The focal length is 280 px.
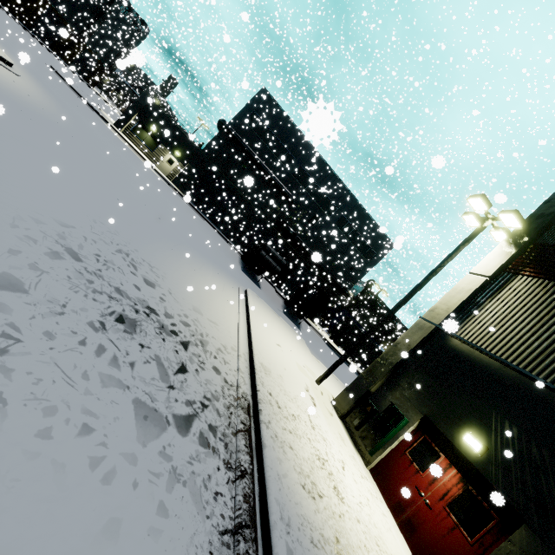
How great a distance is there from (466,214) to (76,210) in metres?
14.3

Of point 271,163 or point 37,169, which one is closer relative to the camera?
point 37,169

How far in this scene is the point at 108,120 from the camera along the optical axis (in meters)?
29.2

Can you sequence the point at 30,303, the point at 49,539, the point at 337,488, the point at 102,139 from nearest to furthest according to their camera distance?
the point at 49,539, the point at 30,303, the point at 337,488, the point at 102,139

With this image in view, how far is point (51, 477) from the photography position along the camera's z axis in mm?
2385

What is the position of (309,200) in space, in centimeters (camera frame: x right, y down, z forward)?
(392, -950, 3434)

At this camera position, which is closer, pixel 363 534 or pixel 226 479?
pixel 226 479

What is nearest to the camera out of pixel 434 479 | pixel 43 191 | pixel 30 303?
pixel 30 303

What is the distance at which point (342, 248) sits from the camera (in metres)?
36.1

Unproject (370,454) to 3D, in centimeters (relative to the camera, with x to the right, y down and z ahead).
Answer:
(282, 537, 841)

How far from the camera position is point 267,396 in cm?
649

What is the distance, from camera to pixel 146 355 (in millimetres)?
4656

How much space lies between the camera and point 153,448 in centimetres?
339

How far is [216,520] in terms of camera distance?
331 cm

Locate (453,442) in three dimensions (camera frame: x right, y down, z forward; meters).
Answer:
(4.52, 4.23, 7.10)

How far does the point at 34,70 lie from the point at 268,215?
73.8 feet

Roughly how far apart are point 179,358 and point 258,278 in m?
23.3

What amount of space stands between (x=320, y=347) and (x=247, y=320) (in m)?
15.4

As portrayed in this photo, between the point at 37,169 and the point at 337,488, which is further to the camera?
the point at 37,169

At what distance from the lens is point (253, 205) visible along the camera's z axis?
33375mm

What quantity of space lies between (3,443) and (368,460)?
8942 mm

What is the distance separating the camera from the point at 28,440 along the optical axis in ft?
8.04

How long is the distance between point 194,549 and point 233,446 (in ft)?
5.76
